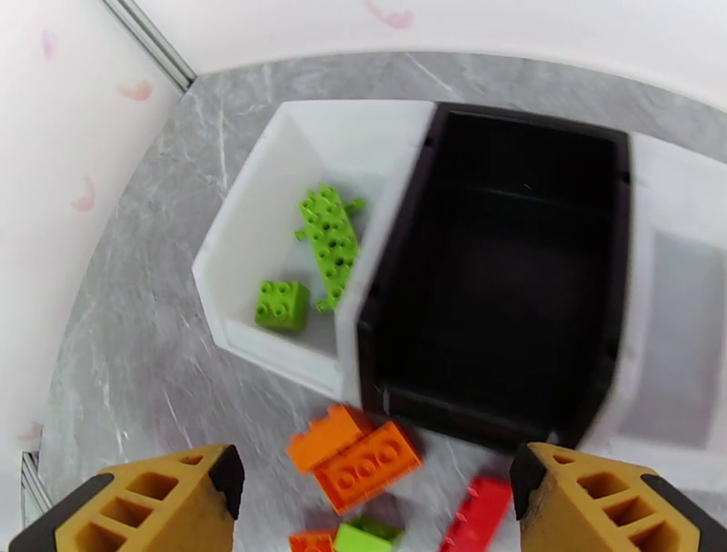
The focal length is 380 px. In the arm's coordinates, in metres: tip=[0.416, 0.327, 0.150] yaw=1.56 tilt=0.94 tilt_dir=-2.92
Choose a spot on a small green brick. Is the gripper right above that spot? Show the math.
Small green brick: at (282, 304)
Where the gripper would land: (450, 449)
Offset right in the image ≈ -0.106 m
Offset up in the image ≈ 0.099 m
Image right, in the arm's axes = (cos(yaw), sin(yaw)) = (cos(1.56), sin(1.56)) = (0.011, 1.000)
Image up, in the arm's axes = (-sin(yaw), cos(yaw)) = (-1.000, 0.011)
Move = offset right · image right + offset up · image up = -0.106 · (0.011, 1.000) + 0.099 · (-1.000, 0.011) = (-0.100, -0.105) m
New position = tip + move = (0.416, 0.327) + (-0.100, -0.105) = (0.316, 0.222) m
Distance to move = √((-0.100)² + (-0.105)²) = 0.145 m
Lined up (within 0.02 m)? 0.145 ≥ 0.02, so no
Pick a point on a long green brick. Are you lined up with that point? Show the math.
Long green brick: at (331, 241)
Where the gripper would land: (450, 449)
Offset right in the image ≈ -0.071 m
Offset up in the image ≈ 0.143 m
Image right, in the arm's axes = (cos(yaw), sin(yaw)) = (cos(1.56), sin(1.56)) = (0.011, 1.000)
Image up, in the arm's axes = (-sin(yaw), cos(yaw)) = (-1.000, 0.011)
Move = offset right · image right + offset up · image up = -0.071 · (0.011, 1.000) + 0.143 · (-1.000, 0.011) = (-0.144, -0.069) m
New position = tip + move = (0.416, 0.327) + (-0.144, -0.069) = (0.272, 0.258) m
Distance to move = √((-0.144)² + (-0.069)²) = 0.160 m
Lined up (within 0.02 m)? 0.160 ≥ 0.02, so no
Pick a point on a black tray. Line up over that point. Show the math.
Black tray: at (509, 127)
Where the gripper would land: (450, 449)
Offset right in the image ≈ 0.060 m
Offset up in the image ≈ 0.167 m
Image right, in the arm's axes = (cos(yaw), sin(yaw)) = (cos(1.56), sin(1.56)) = (0.011, 1.000)
Image up, in the arm's axes = (-sin(yaw), cos(yaw)) = (-1.000, 0.011)
Move = offset right · image right + offset up · image up = 0.060 · (0.011, 1.000) + 0.167 · (-1.000, 0.011) = (-0.166, 0.062) m
New position = tip + move = (0.416, 0.327) + (-0.166, 0.062) = (0.250, 0.389) m
Distance to move = √((-0.166)² + 0.062²) = 0.177 m
Lined up to begin with (within 0.02 m)? 0.177 ≥ 0.02, so no
